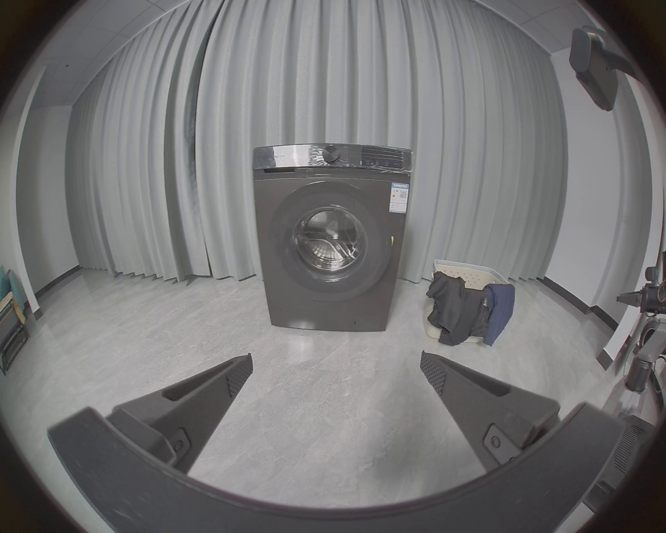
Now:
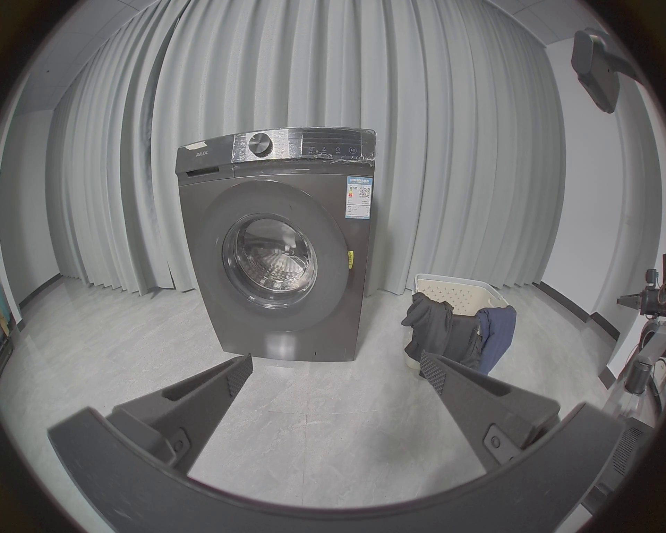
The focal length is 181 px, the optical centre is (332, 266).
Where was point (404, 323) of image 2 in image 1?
[428, 294]
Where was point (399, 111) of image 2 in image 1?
[419, 123]
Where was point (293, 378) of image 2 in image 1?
[336, 344]
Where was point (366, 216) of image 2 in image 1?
[403, 211]
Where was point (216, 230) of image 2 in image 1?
[290, 217]
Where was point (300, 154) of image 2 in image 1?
[360, 164]
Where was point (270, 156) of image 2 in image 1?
[337, 164]
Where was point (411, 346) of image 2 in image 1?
[433, 314]
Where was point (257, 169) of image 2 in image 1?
[326, 172]
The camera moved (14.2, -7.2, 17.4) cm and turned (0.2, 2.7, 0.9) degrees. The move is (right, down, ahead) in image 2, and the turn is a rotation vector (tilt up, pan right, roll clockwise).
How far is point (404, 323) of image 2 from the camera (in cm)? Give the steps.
Same point in image 1: (428, 294)
Lens distortion: too large to triangulate
Depth by eye ≈ 56.8 cm
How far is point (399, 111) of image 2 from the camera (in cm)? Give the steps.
Same point in image 1: (419, 123)
Lens distortion: too large to triangulate
Depth by eye ≈ 80.9 cm
